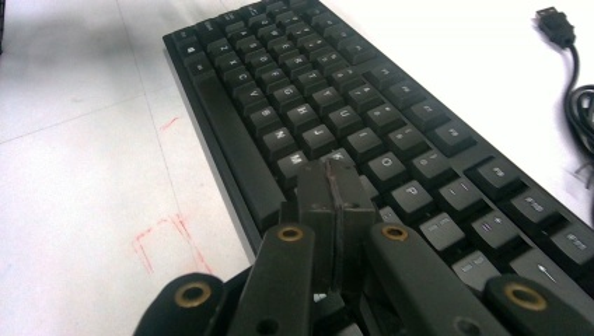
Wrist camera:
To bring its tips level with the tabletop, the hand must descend 47 mm.
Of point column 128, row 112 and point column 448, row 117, point column 448, row 117 is higher.
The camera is 143 mm above the tabletop.
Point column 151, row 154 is 0 mm above the tabletop.
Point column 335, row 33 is 22 mm above the tabletop.
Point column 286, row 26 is 21 mm above the tabletop.
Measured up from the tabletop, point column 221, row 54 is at 19 mm.
